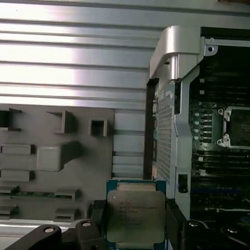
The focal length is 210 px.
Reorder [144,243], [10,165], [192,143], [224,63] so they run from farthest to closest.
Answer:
[10,165] → [224,63] → [192,143] → [144,243]

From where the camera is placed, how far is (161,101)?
31.1cm

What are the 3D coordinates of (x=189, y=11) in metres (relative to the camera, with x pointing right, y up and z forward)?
(0.123, 0.218, 0.395)

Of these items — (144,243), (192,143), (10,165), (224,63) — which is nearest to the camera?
(144,243)

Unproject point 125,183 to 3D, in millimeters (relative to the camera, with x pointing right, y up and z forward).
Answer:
(0, -44, 157)

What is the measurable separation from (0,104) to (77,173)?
19.2cm

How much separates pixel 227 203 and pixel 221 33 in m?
0.245

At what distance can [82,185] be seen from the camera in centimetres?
37.5

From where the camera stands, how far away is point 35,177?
37.3cm

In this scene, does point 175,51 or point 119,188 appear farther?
point 175,51

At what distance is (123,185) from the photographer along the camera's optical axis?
155mm

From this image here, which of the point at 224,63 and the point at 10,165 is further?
the point at 10,165

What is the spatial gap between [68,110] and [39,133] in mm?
67

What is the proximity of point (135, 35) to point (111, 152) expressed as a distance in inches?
8.84

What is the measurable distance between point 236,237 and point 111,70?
13.31 inches

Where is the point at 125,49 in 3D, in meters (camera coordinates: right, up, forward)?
(0.000, 0.143, 0.390)

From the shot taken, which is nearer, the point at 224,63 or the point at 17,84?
the point at 224,63

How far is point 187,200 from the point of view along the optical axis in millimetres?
216

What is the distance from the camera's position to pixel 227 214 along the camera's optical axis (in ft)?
0.981

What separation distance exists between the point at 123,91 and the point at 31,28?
0.689 ft

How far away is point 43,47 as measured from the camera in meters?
0.386

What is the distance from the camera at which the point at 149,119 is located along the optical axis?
1.212ft

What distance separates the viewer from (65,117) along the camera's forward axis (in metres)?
0.342
